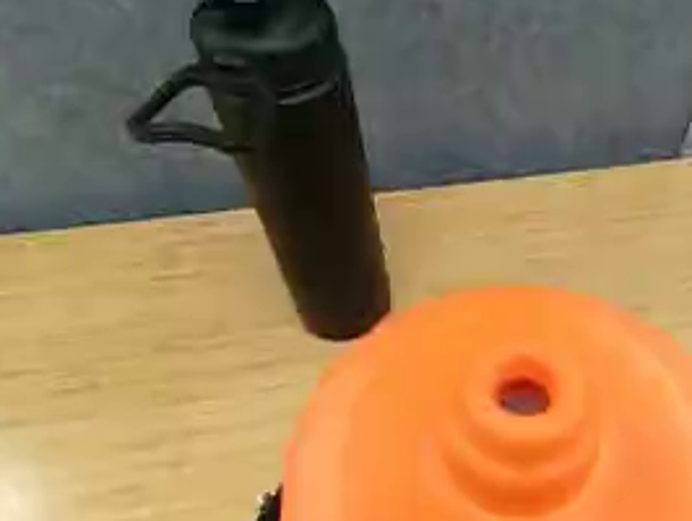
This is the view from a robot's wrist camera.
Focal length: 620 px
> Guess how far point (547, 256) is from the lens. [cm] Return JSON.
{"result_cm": 51}
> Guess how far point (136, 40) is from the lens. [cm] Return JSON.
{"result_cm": 53}
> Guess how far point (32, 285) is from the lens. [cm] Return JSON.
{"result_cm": 58}
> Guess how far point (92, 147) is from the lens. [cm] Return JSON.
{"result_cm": 60}
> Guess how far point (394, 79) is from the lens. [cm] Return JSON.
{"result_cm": 55}
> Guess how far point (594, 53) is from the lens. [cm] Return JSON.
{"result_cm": 53}
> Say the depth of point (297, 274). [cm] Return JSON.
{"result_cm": 45}
